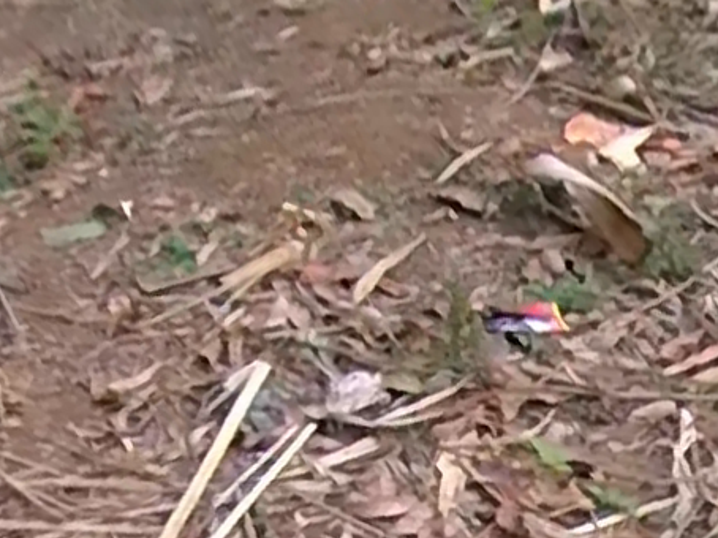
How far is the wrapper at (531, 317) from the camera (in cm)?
134.2
